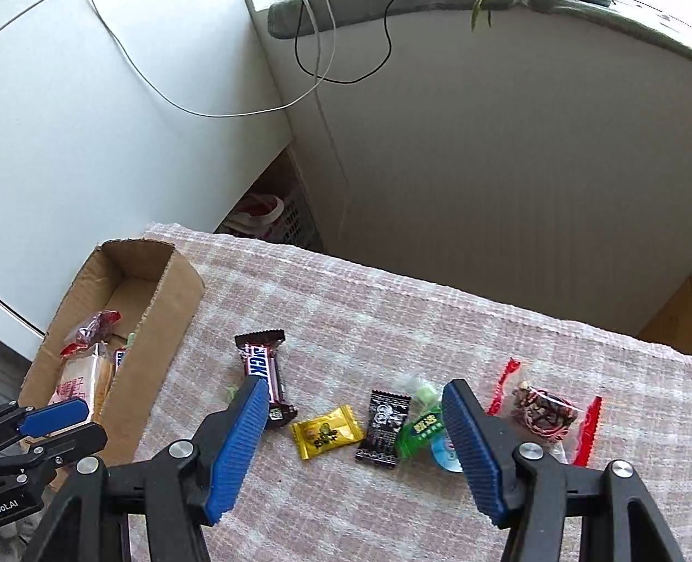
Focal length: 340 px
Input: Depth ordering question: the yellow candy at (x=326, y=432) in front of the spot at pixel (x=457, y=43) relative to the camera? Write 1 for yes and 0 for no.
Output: 1
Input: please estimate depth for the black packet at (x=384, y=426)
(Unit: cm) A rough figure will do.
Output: Its depth is about 21 cm.
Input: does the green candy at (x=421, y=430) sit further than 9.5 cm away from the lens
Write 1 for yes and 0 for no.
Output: 1
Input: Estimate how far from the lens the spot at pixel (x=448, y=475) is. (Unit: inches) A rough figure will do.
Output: Somewhere near 8 in.
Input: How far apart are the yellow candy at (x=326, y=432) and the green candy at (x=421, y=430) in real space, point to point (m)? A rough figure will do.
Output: Best guess: 0.07 m.
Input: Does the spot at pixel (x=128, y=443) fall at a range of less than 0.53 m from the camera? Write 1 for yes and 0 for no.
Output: 1
